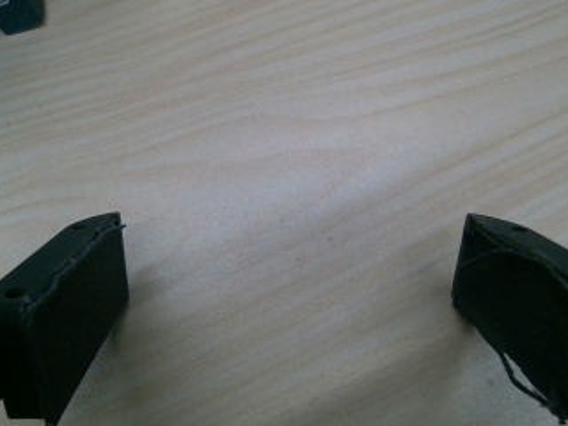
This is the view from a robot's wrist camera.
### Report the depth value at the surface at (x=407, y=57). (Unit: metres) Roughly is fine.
0.14 metres

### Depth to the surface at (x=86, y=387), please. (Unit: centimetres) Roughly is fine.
9 centimetres

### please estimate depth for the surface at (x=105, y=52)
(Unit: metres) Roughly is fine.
0.14 metres

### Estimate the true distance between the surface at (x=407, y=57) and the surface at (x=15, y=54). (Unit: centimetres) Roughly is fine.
15 centimetres

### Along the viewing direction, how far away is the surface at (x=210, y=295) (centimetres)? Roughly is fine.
10 centimetres

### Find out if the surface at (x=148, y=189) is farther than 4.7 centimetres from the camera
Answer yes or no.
yes

